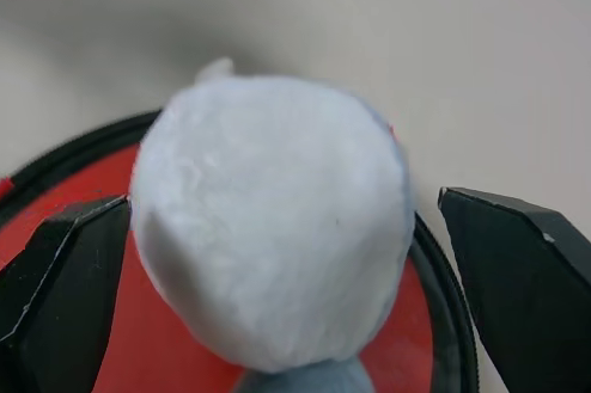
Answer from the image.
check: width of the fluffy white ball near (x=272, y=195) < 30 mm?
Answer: no
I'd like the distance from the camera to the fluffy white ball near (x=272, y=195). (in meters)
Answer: about 0.096 m
